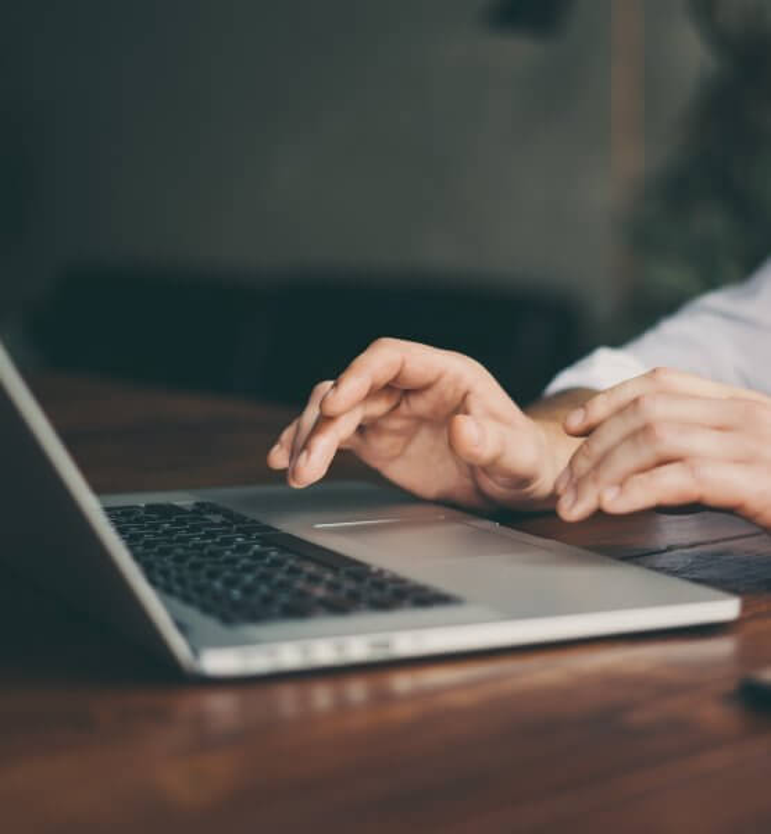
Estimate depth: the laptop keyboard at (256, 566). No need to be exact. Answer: 96 cm
